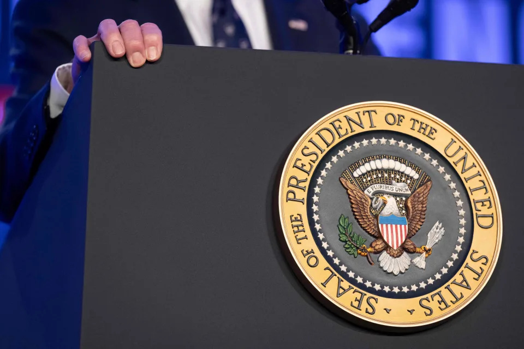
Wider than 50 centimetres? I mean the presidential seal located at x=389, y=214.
No
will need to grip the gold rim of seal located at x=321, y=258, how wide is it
About 25.2 centimetres
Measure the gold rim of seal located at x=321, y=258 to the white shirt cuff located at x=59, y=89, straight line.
About 38.8 centimetres
